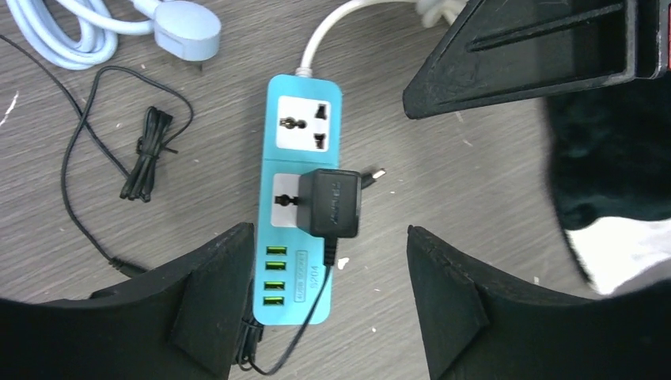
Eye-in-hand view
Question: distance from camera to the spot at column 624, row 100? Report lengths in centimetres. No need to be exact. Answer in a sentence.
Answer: Seen from the camera, the spot at column 624, row 100 lies at a depth of 25 centimetres.

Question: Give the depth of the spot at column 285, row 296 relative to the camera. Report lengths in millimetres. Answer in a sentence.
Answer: The spot at column 285, row 296 lies at roughly 214 millimetres from the camera.

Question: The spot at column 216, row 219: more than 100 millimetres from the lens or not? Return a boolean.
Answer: true

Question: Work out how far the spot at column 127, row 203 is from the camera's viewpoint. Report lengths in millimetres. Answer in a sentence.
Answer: The spot at column 127, row 203 appears at a camera distance of 230 millimetres.

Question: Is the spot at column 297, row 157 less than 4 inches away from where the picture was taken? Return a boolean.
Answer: false

